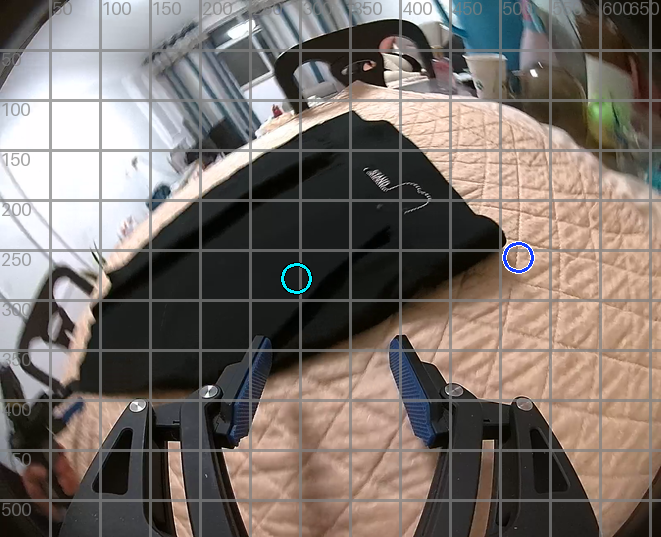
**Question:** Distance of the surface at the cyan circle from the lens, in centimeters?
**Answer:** 17.4 cm

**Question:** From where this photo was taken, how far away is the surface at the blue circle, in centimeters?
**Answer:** 11.9 cm

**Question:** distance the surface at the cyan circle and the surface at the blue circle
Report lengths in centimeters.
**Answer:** 14.7 cm

